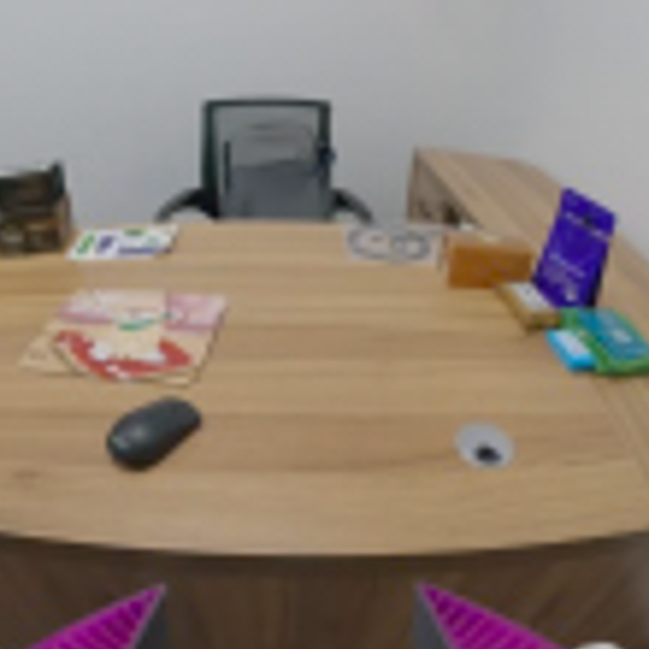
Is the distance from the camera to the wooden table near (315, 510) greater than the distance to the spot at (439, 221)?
no
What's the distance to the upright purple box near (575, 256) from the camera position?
31 inches
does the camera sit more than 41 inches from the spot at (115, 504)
no
